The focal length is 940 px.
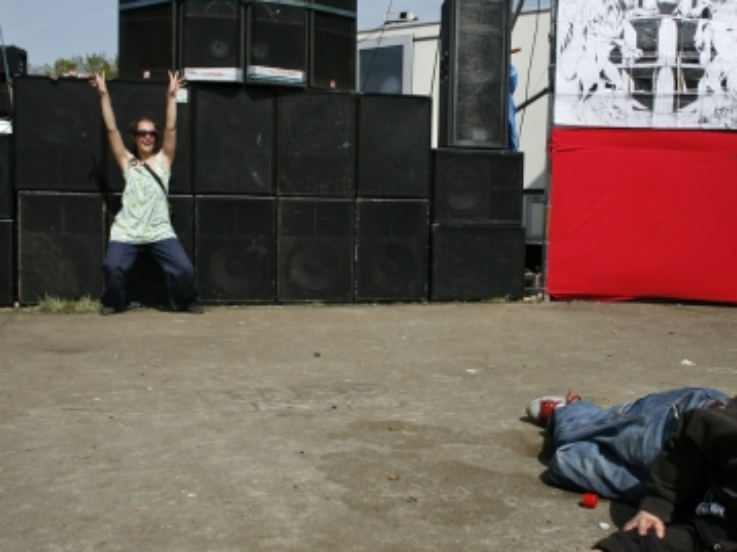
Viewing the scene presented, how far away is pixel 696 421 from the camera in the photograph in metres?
2.61

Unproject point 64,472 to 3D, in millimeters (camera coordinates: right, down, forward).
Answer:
(-1090, 708, 3457)

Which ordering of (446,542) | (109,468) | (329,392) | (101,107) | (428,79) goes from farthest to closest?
(428,79) > (101,107) > (329,392) > (109,468) > (446,542)

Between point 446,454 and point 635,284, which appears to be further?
point 635,284

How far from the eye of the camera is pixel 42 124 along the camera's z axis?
7.98 m

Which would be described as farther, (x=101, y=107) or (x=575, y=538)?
(x=101, y=107)

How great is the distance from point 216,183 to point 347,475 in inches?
205

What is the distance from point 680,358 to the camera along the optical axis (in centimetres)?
596

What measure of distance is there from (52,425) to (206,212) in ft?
14.2

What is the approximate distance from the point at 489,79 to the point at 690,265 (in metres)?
2.67

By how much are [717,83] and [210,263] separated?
507 cm

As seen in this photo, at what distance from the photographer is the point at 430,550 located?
9.13ft

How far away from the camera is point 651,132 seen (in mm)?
8993

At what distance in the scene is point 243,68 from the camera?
325 inches

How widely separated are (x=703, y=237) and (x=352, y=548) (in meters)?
7.09

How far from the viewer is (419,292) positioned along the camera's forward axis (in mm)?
8786

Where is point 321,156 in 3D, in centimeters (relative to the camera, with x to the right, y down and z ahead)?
(-42, -107, 853)

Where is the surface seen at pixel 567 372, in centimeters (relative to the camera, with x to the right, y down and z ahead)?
(115, 56, 539)

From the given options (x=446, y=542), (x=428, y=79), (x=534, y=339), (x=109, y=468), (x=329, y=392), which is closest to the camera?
(x=446, y=542)

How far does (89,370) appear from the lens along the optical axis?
5.27 metres

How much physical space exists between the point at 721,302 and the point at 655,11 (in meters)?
2.89

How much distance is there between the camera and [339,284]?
8.56 meters
